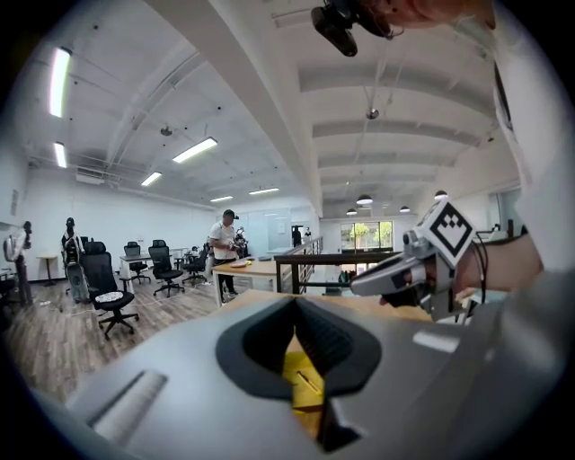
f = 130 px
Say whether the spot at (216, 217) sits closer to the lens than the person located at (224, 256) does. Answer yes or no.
No.
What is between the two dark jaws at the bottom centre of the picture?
a yellow object
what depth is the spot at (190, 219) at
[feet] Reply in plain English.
Looks like 16.8 ft.
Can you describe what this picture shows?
A wide fisheye view from a gripper with dark jaws in a bright white office, with black office chairs, a person standing by a table, and another handheld device on the right.
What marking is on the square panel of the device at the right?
It has a black and white blocky square marker pattern.
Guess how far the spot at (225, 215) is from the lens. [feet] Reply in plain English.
Estimated at 7.2 ft.
